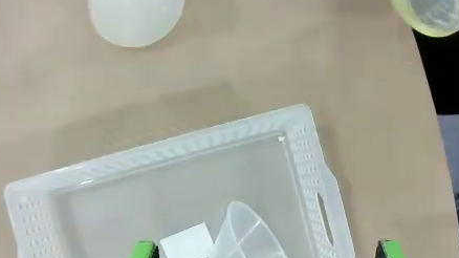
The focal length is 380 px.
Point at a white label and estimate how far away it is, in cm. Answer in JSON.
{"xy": [188, 246], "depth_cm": 38.2}
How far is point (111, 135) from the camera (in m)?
0.380
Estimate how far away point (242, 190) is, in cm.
39.1
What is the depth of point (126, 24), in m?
0.338
